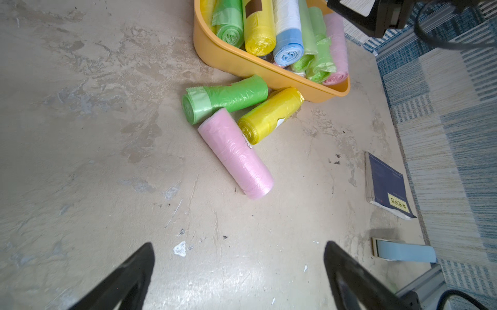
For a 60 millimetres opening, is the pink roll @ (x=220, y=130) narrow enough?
Yep

